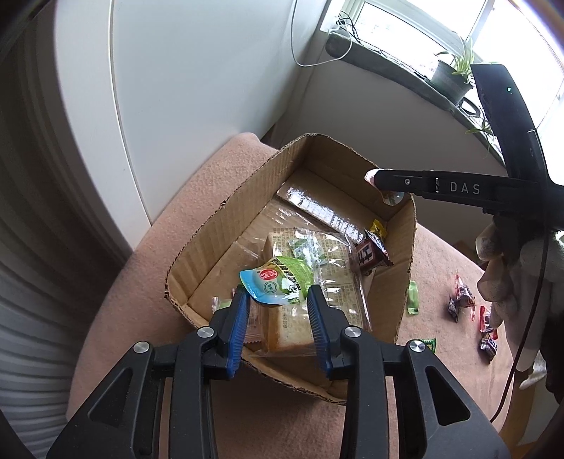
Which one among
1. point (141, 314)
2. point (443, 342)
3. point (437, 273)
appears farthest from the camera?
point (437, 273)

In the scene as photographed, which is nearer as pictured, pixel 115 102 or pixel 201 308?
pixel 115 102

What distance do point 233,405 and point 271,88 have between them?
520mm

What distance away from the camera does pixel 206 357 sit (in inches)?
2.57

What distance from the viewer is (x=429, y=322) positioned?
227 mm

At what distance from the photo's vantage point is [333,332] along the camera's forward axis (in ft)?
0.254

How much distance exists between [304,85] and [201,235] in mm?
633

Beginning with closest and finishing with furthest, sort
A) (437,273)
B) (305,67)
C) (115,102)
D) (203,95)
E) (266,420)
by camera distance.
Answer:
(115,102) < (266,420) < (203,95) < (437,273) < (305,67)

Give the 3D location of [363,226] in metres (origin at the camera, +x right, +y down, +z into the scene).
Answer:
(0.108, -0.005, 0.274)

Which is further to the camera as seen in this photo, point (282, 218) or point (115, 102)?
point (282, 218)

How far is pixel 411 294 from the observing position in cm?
23.7

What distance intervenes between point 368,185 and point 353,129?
462mm

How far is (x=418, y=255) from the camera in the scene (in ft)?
0.935

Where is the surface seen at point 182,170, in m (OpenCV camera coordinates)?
(-0.119, -0.071, 0.237)

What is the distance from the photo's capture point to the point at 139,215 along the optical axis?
17.6cm

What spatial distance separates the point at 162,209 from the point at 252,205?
0.111 metres

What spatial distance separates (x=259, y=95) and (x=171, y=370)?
1.397ft

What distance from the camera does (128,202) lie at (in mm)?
151

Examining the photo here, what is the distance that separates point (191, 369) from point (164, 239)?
0.563 feet

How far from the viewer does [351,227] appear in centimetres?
26.6

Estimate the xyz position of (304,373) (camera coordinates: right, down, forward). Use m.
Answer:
(0.021, 0.125, 0.160)

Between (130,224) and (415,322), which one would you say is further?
(415,322)

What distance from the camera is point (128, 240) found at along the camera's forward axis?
16.6 cm
